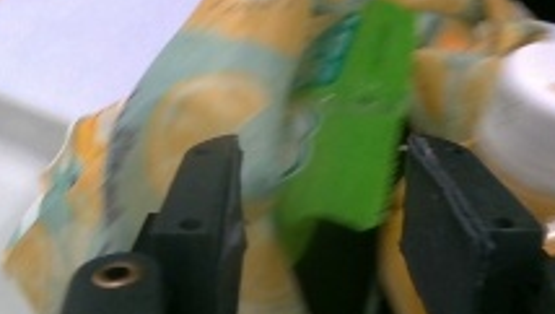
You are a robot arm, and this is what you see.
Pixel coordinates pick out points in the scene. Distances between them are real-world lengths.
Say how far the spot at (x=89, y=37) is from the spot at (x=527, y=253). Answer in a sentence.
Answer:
The straight-line distance between the spot at (x=89, y=37) and the spot at (x=527, y=253) is 422 mm.
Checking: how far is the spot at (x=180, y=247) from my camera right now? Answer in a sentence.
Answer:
The estimated depth of the spot at (x=180, y=247) from the camera is 71 mm.
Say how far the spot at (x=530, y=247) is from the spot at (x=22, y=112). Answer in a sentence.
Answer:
The Euclidean distance from the spot at (x=530, y=247) to the spot at (x=22, y=112) measures 301 mm.
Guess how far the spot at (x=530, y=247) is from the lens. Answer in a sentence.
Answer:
The z-distance from the camera to the spot at (x=530, y=247) is 69 mm.
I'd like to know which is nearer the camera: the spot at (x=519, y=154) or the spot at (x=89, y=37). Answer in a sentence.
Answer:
Checking the spot at (x=519, y=154) against the spot at (x=89, y=37), the one with less depth is the spot at (x=519, y=154).
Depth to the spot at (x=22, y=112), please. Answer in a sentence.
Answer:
In this image, the depth of the spot at (x=22, y=112) is roughly 312 mm.
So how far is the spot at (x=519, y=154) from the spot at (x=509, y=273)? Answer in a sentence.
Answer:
The real-world distance between the spot at (x=519, y=154) and the spot at (x=509, y=273) is approximately 50 mm.
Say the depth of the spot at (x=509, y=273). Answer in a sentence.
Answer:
In this image, the depth of the spot at (x=509, y=273) is roughly 69 mm.
